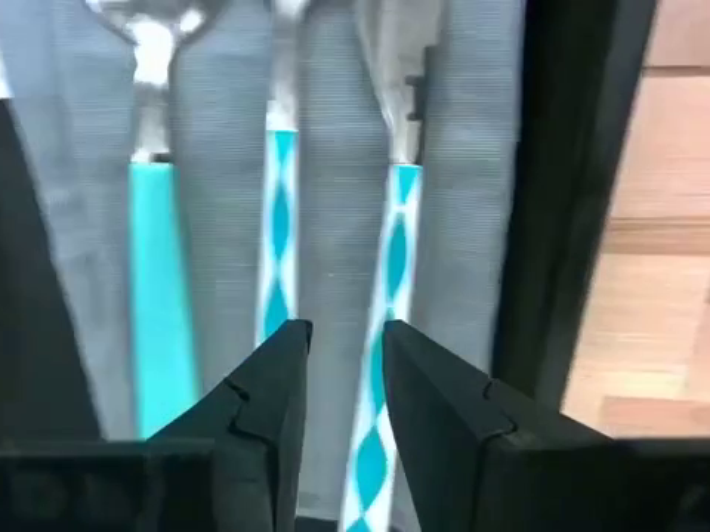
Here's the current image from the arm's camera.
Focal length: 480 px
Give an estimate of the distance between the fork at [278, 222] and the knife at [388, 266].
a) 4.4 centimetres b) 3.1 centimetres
b
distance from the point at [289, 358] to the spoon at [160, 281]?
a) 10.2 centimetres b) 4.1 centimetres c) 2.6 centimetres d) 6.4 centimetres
d
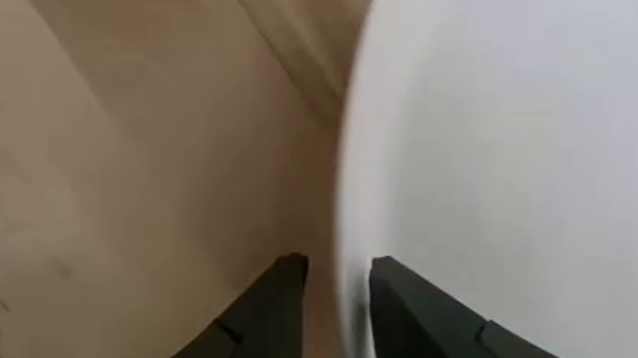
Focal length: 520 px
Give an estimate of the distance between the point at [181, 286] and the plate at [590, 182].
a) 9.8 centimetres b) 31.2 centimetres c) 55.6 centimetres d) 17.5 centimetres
a
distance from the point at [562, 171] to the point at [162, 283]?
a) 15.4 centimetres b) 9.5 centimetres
b
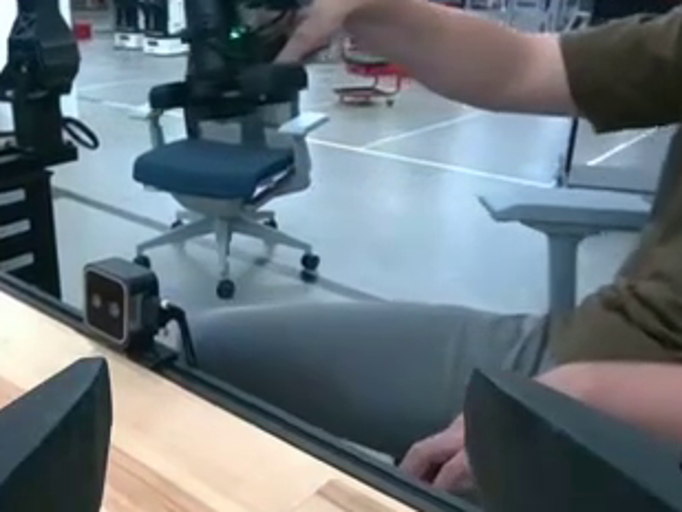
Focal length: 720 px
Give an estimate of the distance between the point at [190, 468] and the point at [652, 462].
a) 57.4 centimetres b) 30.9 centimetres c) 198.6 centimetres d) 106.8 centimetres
b
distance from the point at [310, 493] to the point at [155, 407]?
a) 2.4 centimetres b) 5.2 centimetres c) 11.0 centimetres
c
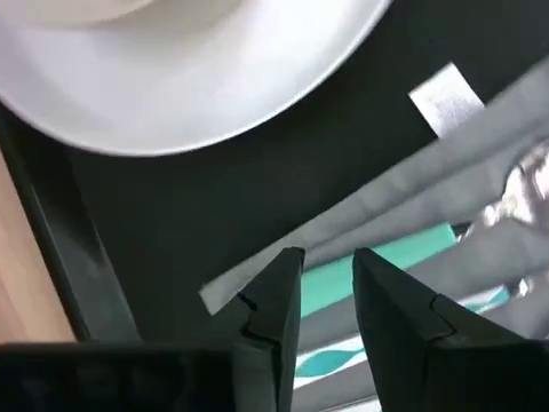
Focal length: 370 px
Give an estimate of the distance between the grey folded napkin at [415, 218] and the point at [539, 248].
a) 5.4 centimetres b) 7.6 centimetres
a
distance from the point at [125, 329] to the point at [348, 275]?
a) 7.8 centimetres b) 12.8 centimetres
b
